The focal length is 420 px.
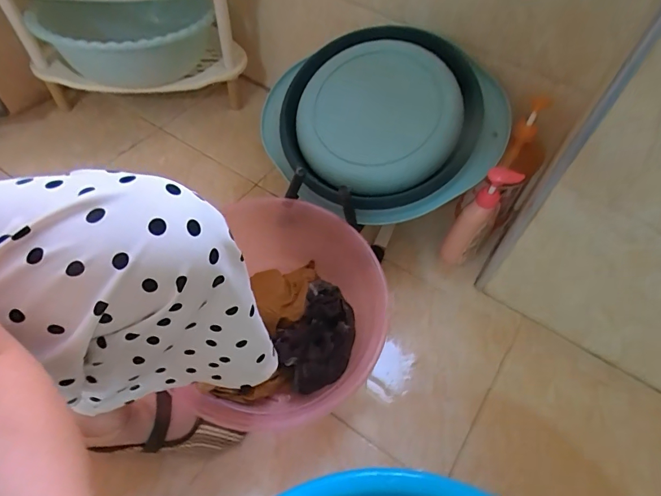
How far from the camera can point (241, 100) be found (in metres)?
1.02

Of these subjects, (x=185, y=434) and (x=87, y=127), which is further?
(x=87, y=127)

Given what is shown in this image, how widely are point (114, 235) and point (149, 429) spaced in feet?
1.32

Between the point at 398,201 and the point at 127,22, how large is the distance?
0.85 m

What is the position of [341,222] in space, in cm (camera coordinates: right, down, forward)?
(1.8, -4.1, 67.4)

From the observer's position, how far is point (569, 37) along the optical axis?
2.456 ft

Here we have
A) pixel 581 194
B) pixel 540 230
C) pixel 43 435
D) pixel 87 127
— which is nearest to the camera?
pixel 43 435

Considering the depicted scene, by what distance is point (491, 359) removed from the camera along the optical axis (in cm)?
69.8

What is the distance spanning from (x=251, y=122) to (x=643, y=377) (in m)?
0.94

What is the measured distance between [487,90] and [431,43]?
126 millimetres

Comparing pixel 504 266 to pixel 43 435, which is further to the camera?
pixel 504 266

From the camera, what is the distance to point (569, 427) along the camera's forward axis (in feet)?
2.13

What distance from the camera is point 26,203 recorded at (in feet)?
0.96

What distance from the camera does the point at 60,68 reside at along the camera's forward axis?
890 mm

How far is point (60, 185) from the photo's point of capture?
11.92 inches

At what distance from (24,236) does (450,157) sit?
0.57 metres

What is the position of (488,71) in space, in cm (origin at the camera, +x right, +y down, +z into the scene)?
(26.2, -29.3, 69.2)

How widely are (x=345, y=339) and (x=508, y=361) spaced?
0.981 ft

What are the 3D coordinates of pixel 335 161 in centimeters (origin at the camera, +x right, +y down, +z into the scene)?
(0.9, -14.0, 67.6)

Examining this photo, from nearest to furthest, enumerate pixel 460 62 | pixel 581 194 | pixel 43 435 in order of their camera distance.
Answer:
1. pixel 43 435
2. pixel 581 194
3. pixel 460 62

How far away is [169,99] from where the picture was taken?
99.7 centimetres

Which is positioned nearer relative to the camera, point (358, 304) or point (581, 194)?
point (581, 194)

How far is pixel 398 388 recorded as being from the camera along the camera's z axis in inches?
26.29
